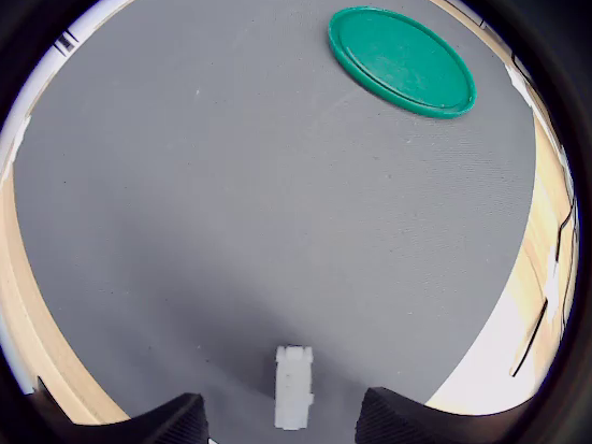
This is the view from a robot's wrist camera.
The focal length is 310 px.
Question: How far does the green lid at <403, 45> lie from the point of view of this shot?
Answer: The scene depth at the green lid at <403, 45> is 11 cm.

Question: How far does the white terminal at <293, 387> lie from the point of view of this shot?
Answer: The scene depth at the white terminal at <293, 387> is 8 cm.

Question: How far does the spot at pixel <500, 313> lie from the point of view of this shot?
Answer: The scene depth at the spot at pixel <500, 313> is 10 cm.

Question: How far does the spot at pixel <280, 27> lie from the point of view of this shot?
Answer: The scene depth at the spot at pixel <280, 27> is 12 cm.

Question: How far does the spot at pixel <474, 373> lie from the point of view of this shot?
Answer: The scene depth at the spot at pixel <474, 373> is 10 cm.

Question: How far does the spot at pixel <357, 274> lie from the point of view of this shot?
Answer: The scene depth at the spot at pixel <357, 274> is 10 cm.

